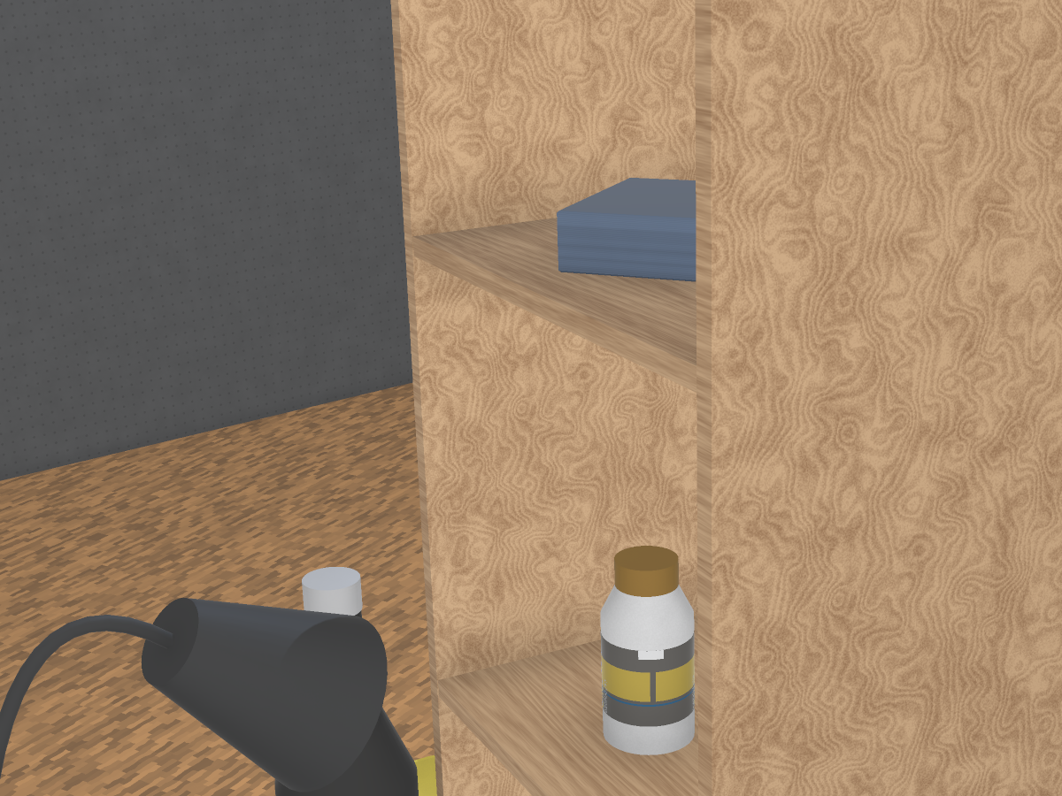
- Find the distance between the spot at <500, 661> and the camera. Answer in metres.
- 0.87 metres.
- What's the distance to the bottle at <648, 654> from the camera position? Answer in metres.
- 0.76 metres.
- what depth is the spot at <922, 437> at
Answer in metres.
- 0.60 metres.
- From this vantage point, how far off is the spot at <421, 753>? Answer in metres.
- 2.52 metres.
